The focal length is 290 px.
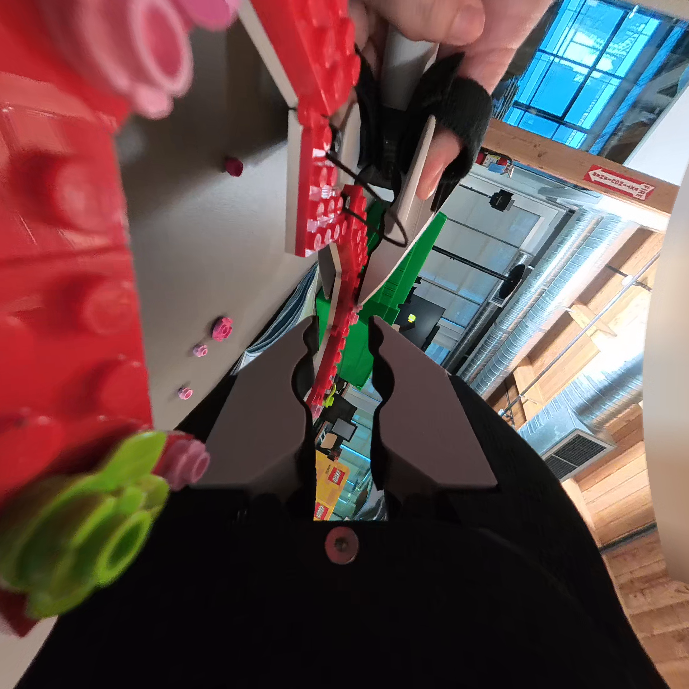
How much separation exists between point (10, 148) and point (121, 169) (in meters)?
0.087

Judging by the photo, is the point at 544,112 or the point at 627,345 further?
the point at 544,112

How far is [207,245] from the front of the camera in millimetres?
137

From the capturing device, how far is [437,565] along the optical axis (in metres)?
0.047

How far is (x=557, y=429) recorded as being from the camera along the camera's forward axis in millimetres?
2485

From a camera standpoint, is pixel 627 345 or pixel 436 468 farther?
pixel 627 345

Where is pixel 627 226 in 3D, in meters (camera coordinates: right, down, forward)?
(3.332, -1.390, 3.408)

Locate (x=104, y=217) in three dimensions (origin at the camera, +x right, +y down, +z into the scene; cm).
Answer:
(-2.5, -1.3, 3.0)

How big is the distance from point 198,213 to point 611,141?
581.9cm

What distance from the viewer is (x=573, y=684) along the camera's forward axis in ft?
0.121

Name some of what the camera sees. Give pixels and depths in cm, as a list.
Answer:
- lime flower (74,540): 2.9 cm
- pink flower (160,63): 2.6 cm

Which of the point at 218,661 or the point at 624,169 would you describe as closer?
the point at 218,661

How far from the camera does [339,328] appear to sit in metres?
0.154

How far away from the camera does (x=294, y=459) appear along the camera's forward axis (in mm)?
70

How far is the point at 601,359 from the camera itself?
2.417m

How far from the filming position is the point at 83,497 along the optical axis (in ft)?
0.103

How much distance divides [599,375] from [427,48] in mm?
3028

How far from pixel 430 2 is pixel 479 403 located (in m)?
0.132
